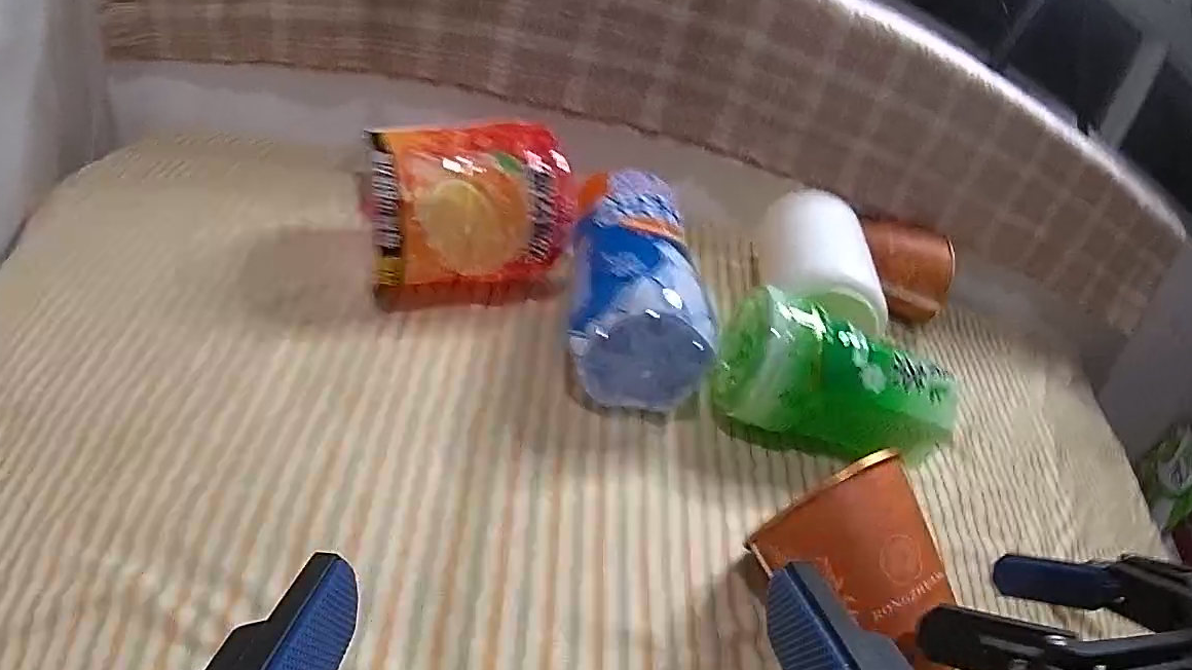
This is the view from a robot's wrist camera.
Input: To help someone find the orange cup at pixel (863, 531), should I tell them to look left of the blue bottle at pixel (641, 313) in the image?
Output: no
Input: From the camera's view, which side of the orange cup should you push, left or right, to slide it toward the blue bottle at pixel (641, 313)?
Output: right
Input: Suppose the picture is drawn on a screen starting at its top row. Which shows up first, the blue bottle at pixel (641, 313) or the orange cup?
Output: the blue bottle
